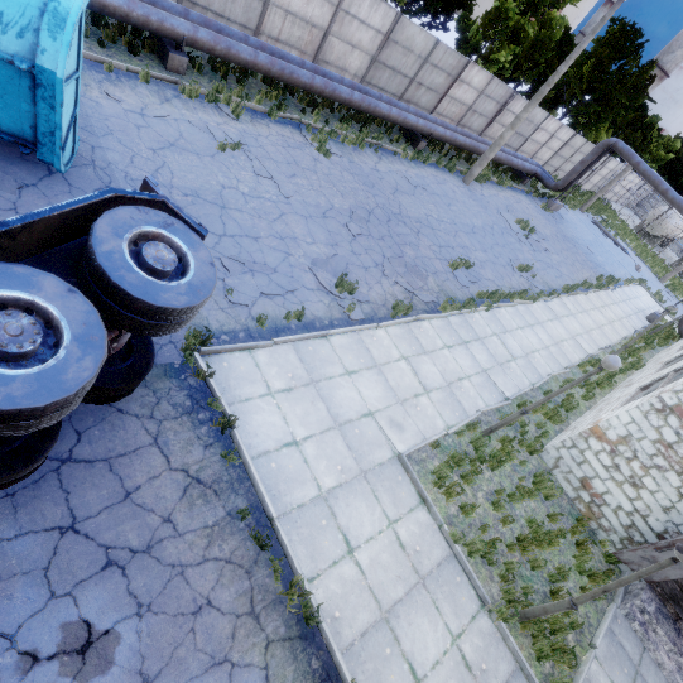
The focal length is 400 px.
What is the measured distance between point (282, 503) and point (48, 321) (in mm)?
4210

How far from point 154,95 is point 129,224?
9.28 m

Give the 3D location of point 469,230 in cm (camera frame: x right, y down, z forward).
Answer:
(560, -483, 1823)

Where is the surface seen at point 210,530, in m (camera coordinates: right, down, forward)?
(-1.82, 2.63, 5.40)

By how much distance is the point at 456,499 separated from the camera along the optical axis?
323 inches

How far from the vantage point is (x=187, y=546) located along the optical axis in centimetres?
515

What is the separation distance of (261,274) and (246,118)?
6.91 meters

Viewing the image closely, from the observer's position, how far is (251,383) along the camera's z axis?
7.25m

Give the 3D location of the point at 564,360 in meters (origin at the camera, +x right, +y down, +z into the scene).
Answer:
(8.47, 0.77, 15.46)

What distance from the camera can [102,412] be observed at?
560 centimetres

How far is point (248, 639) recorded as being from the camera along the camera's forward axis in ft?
16.0

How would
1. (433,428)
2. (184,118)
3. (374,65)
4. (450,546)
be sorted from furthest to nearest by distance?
(374,65), (184,118), (433,428), (450,546)

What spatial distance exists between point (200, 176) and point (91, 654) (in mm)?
9554

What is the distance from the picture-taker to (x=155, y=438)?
5766 millimetres

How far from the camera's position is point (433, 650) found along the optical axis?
603 cm

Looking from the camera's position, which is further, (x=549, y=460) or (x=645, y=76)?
(x=645, y=76)

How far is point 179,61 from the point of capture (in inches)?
483

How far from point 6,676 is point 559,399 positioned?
14268mm

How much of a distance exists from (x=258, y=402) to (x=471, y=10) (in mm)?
26198

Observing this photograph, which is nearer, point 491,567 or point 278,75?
point 491,567

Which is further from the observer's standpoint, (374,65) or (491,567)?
(374,65)

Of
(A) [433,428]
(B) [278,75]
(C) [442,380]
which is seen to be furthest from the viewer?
(B) [278,75]

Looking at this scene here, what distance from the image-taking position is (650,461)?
9059mm
